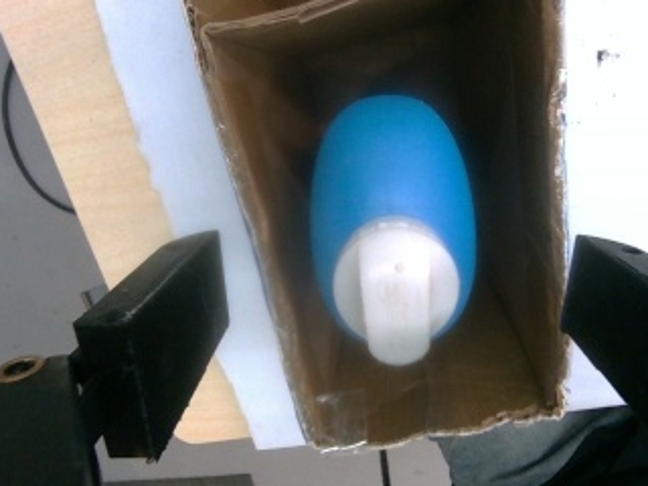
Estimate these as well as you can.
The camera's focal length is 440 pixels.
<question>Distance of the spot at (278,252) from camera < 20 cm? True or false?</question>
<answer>True</answer>
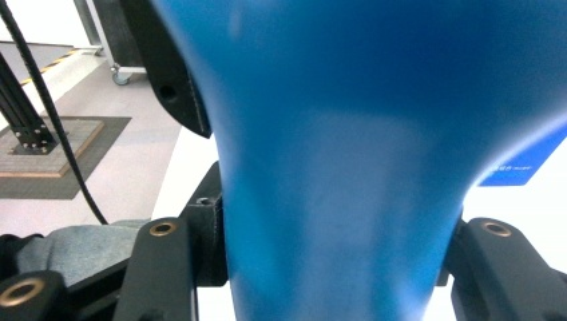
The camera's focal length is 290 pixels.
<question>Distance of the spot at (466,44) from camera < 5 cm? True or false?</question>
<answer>True</answer>
